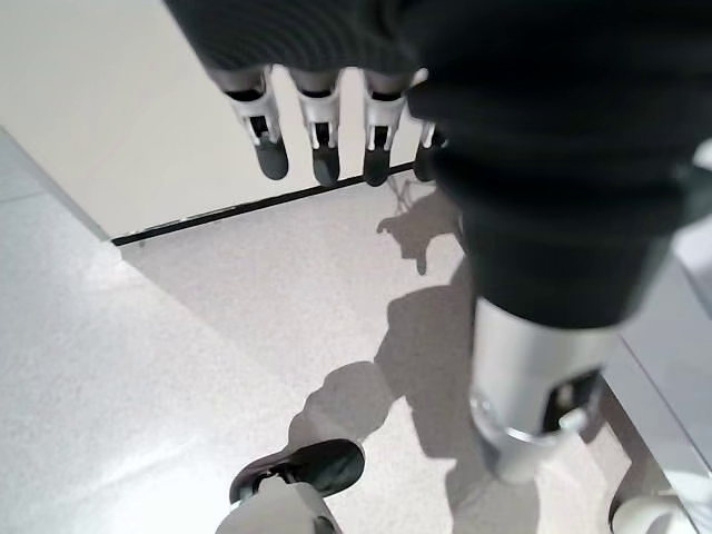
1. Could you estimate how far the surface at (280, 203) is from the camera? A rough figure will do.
It's 696mm away.
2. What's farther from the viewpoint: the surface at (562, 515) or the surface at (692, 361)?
The surface at (562, 515), by depth.
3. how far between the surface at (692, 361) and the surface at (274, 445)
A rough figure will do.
My estimate is 561mm.
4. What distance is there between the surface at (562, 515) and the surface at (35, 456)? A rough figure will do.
Estimated: 796mm.
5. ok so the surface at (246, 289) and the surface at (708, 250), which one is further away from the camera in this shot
The surface at (246, 289).
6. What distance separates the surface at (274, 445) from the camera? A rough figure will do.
536mm from the camera.
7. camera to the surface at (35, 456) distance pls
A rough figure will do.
491mm, roughly.
